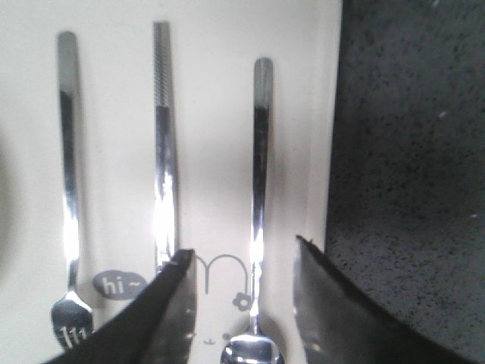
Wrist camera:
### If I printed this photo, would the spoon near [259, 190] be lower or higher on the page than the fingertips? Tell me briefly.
The spoon near [259, 190] is higher in the photo.

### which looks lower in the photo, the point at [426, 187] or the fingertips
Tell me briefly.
The fingertips are lower in the photo.

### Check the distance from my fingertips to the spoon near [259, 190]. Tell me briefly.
Something like 3.4 inches.

